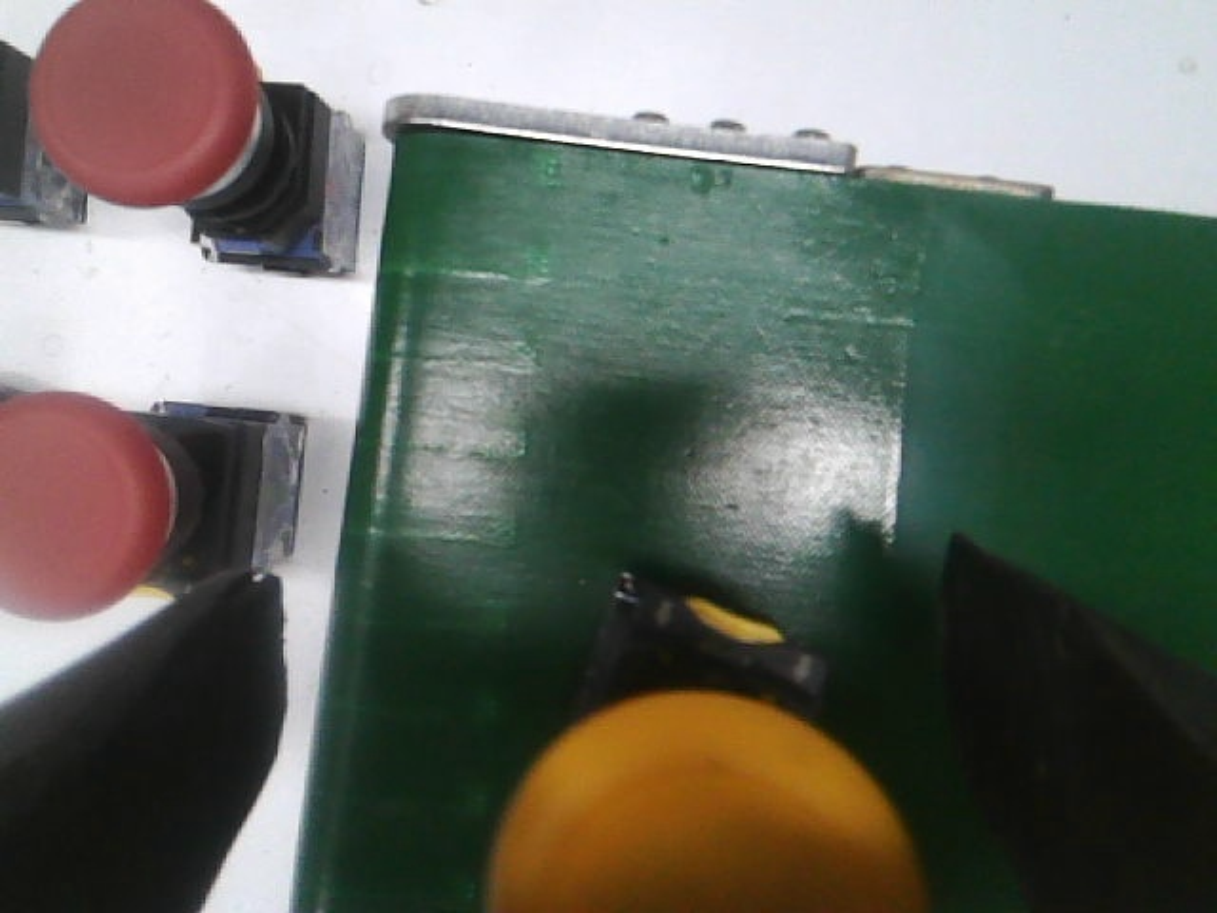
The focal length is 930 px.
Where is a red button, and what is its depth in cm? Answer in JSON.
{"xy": [145, 94], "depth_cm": 15.6}
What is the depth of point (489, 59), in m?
0.23
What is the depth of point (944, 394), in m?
0.15
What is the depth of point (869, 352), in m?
0.15
